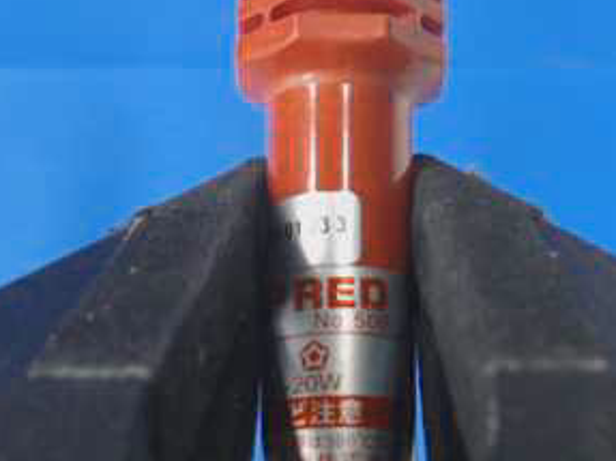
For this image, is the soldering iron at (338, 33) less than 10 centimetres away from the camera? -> No
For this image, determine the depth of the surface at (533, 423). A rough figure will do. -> 8 centimetres
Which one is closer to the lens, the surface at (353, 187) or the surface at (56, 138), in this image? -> The surface at (353, 187)
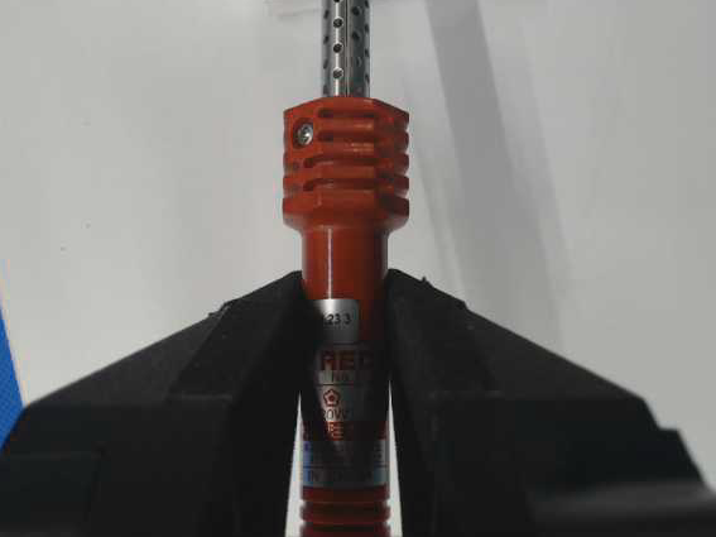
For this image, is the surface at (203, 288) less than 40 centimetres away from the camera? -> Yes
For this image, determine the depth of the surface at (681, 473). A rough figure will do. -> 7 centimetres
